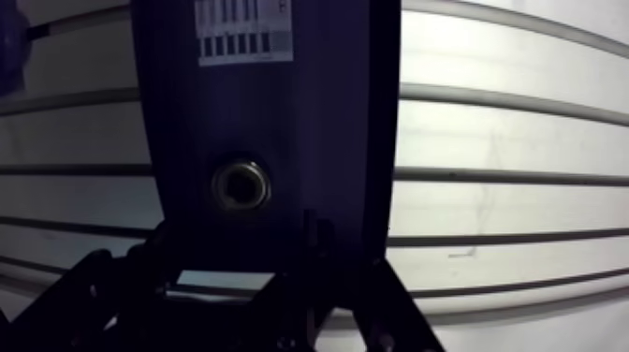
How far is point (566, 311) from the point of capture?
260mm

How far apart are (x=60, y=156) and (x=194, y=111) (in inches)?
4.62

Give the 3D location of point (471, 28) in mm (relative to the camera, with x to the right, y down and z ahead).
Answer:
(88, -87, 170)

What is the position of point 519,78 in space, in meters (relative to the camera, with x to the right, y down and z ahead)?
(0.124, -0.064, 0.180)

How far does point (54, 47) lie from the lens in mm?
175

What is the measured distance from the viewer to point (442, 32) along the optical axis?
6.77 inches

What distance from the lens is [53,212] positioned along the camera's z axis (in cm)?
23.1

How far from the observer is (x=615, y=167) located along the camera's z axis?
20.3 cm

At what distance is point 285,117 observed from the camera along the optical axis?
0.190m

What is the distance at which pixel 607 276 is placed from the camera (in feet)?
0.841

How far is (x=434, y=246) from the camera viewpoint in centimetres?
23.7

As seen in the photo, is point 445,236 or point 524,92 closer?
point 524,92

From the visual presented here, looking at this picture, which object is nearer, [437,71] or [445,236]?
[437,71]

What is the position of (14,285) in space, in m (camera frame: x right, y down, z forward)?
(-0.308, 0.103, 0.268)

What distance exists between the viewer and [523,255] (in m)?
0.239

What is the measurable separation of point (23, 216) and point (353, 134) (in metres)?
0.277

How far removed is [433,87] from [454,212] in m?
0.084

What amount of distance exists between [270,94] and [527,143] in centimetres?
16.3

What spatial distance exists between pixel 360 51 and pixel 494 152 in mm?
105

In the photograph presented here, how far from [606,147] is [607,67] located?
0.060m

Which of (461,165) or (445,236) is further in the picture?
(445,236)
